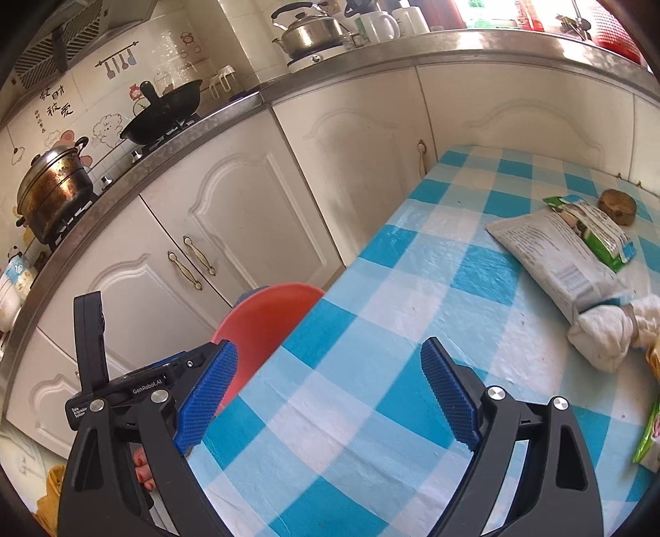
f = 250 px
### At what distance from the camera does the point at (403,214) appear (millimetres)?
~281 millimetres.

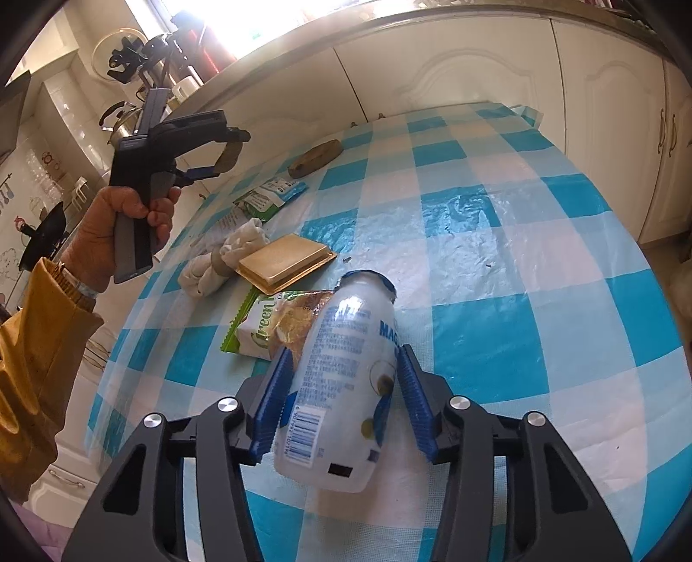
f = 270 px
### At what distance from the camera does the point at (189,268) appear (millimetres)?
~211 millimetres.

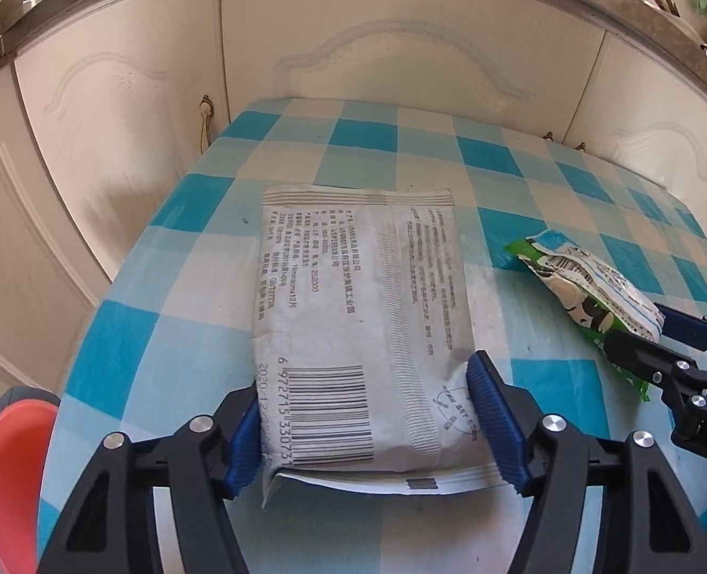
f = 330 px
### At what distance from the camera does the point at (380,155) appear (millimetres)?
~239 millimetres.

